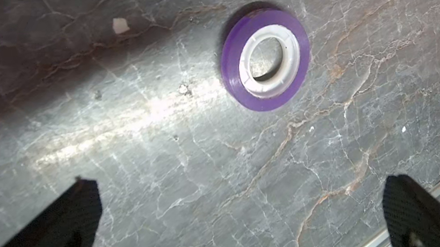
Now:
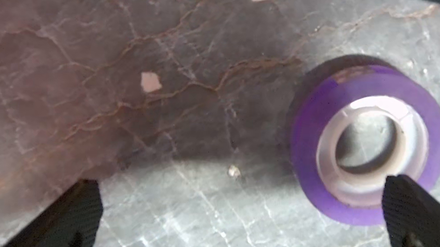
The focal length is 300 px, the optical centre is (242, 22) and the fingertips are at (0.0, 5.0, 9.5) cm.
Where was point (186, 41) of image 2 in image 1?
out of view
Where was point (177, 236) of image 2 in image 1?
[141, 146]
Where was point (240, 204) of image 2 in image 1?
[187, 114]
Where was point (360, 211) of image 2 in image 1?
[266, 101]
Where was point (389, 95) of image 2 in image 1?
[278, 24]
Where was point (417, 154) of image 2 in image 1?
[294, 63]
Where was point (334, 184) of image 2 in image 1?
[250, 87]
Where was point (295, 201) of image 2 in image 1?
[224, 106]
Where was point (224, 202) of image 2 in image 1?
[175, 114]
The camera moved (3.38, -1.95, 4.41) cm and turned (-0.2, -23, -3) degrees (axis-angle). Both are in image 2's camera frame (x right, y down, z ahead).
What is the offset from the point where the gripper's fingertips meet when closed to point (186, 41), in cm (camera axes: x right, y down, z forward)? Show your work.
Same point in image 1: out of view, so can't triangulate
Estimated depth ≈ 10.1 cm
Right of the camera = (x - centre x) * depth / focal length = (186 - 242) * 10.1 / 300 = -1.9 cm
Down from the camera = (y - centre y) * depth / focal length = (41 - 22) * 10.1 / 300 = 0.6 cm
Offset = (right, down, depth) - fingertips = (-1.9, 0.6, 10.1) - (0.0, 5.0, 9.5) = (-1.9, -4.4, 0.6) cm
Between the fingers? no
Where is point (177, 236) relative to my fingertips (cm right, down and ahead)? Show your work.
Same point in image 1: (141, 146)
Lens distortion: small
With the camera's turn undone = (141, 146) rotated by (0.2, 23, 3) degrees = (259, 136)
Shift in y = 136 - 236 = -100 px
Pixels from centre = 136 - 22 = 114 px
Depth = (focal length * move down - pixels from centre * move ahead) / shift = (300 * (-1.95) - 114 * 4.41) / (-100) = (-585 - 502.74) / (-100) = -1087.74 / (-100) = 10.9 cm
Right of the camera ≈ -2.3 cm
Down from the camera ≈ 7.3 cm
Offset = (right, down, depth) - fingertips = (-2.3, 7.3, 10.9) - (0.0, 5.0, 9.5) = (-2.3, 2.3, 1.4) cm
Between the fingers? no
